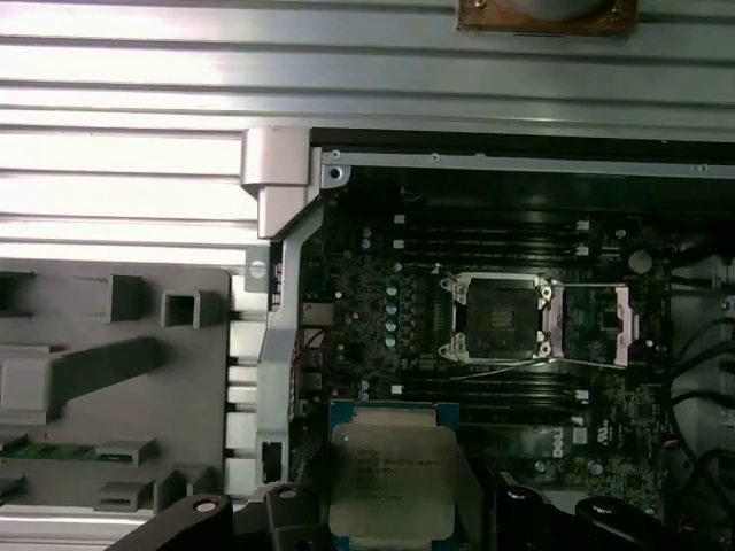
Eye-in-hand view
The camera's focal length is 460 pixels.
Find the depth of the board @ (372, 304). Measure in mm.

approx. 377mm

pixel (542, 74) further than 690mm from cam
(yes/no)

no

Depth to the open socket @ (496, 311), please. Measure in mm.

approx. 375mm

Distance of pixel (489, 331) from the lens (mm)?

approx. 374mm

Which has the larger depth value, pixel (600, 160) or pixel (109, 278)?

pixel (109, 278)

